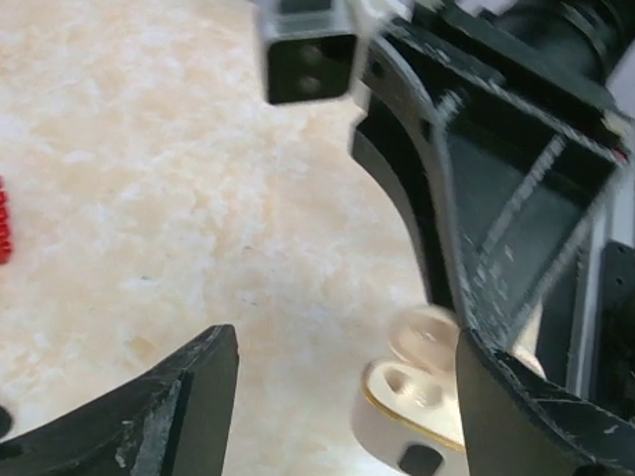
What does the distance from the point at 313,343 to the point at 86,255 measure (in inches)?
7.21

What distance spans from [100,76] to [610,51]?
47.1cm

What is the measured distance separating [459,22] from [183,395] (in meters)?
0.170

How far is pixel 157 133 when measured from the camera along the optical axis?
1.787 feet

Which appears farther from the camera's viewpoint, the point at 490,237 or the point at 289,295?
the point at 289,295

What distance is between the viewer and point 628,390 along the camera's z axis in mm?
450

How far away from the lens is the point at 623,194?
610 mm

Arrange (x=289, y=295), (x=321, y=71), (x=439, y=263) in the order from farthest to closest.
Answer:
1. (x=289, y=295)
2. (x=321, y=71)
3. (x=439, y=263)

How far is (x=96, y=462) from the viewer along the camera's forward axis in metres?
0.070

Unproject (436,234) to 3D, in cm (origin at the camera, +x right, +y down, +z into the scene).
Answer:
(4.6, -0.1, 22.8)

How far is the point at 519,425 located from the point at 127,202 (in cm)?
44.7

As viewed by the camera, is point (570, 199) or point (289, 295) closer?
point (570, 199)

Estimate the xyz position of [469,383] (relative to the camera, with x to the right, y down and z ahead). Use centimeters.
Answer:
(3.3, 3.2, 12.8)

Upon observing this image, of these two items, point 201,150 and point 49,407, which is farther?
point 201,150

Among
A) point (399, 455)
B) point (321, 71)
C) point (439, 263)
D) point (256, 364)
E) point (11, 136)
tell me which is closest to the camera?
point (399, 455)

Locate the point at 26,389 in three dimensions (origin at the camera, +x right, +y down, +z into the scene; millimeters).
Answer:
(-187, 98, 387)

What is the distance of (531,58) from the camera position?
8.27 inches

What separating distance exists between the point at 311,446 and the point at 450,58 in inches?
11.07

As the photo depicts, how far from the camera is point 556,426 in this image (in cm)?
8.3

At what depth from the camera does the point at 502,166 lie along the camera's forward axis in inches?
8.08

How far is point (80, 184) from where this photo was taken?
1.624ft

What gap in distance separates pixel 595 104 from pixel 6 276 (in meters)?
0.399

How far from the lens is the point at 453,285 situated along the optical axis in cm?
18.7
